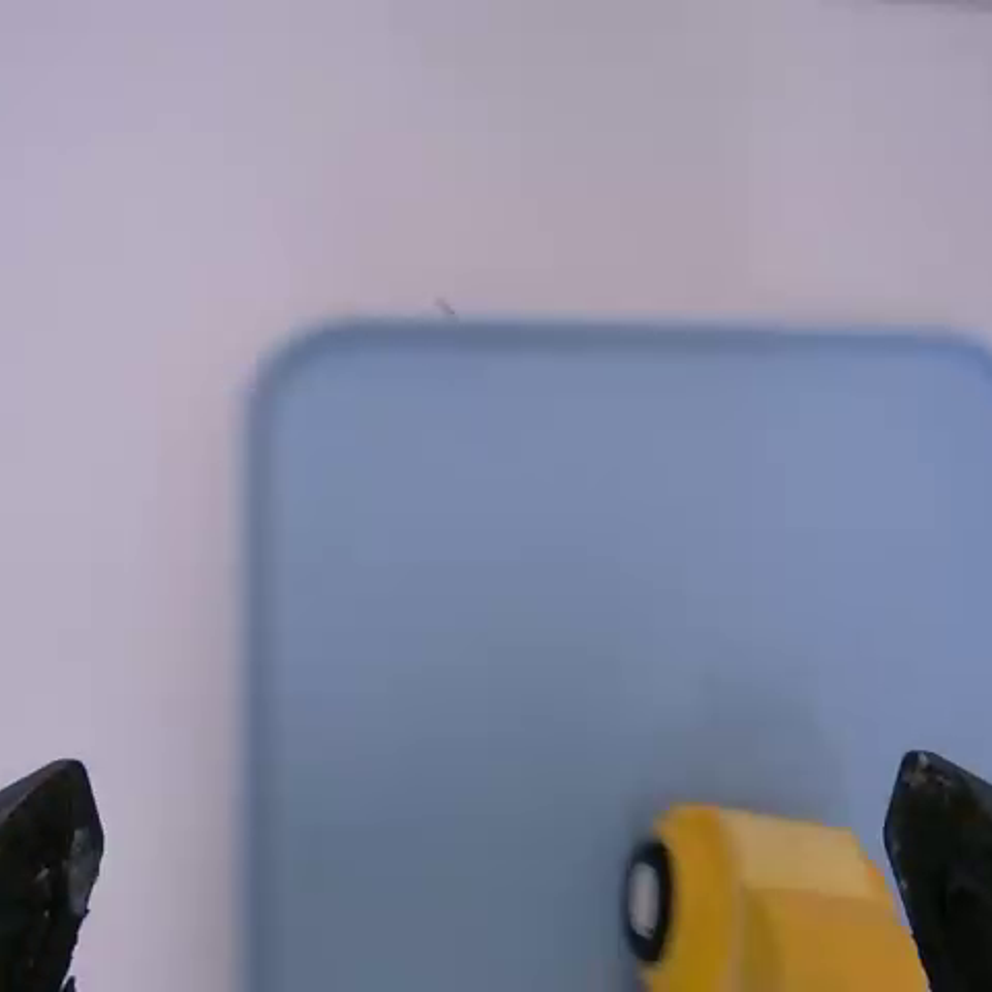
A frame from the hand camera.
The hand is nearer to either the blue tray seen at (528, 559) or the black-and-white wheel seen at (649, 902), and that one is the black-and-white wheel.
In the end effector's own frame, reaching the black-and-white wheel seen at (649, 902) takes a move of 37 mm to the right, 97 mm down and 62 mm forward.
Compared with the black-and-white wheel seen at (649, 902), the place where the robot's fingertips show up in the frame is higher.
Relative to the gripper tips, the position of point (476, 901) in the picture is lower.
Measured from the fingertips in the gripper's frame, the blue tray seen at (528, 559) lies 10 mm to the right, 45 mm down and 137 mm forward.
